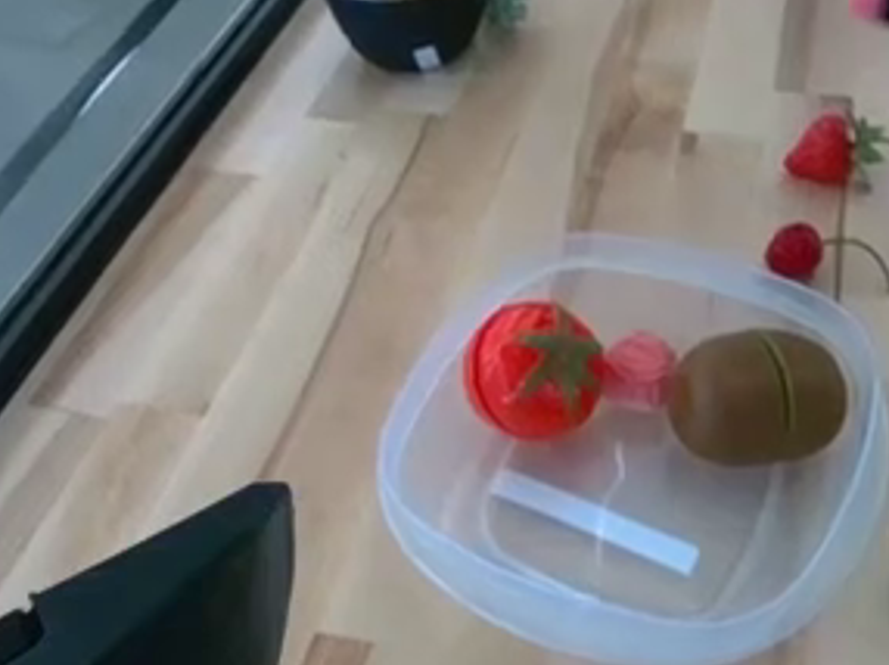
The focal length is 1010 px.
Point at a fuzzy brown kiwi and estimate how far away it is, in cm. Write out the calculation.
Position in the image: (756, 393)
Edges: (666, 396), (847, 396)
Apparent size = 847 − 666 = 181 px
Real size ≈ 6.6 cm
Distance from the camera = focal length × real size / apparent size = 1010 × 6.6 / 181 = 36.8 cm
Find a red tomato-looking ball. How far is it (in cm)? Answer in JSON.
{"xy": [533, 368], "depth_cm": 38.1}
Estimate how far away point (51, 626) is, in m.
0.071
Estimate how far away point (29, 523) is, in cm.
41.4
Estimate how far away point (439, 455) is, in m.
0.406
